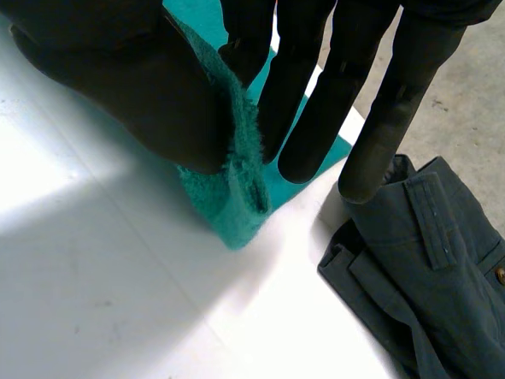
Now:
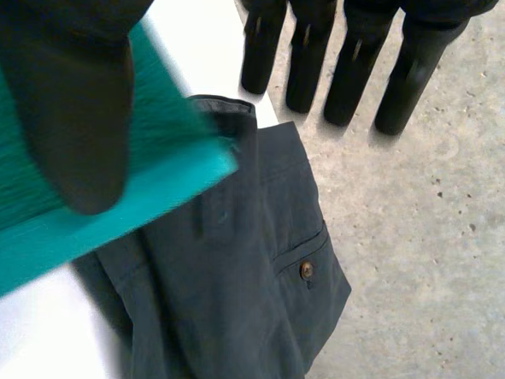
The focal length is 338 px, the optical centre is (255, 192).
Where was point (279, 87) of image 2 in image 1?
hidden
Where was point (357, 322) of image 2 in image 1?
out of view
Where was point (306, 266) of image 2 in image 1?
[501, 272]
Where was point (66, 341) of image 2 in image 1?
[363, 352]
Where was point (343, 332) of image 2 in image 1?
out of view
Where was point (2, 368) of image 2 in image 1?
[344, 368]
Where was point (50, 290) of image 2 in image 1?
[342, 318]
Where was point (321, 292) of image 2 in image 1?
out of view
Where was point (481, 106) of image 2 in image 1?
out of view
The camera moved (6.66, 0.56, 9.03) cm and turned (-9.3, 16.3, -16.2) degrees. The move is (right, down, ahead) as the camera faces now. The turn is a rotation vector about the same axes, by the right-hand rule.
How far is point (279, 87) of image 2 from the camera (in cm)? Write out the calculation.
Same point in image 1: hidden, so can't triangulate
Depth ≈ 54.5 cm
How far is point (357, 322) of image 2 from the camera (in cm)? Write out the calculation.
Same point in image 1: out of view, so can't triangulate
Depth ≈ 65.3 cm
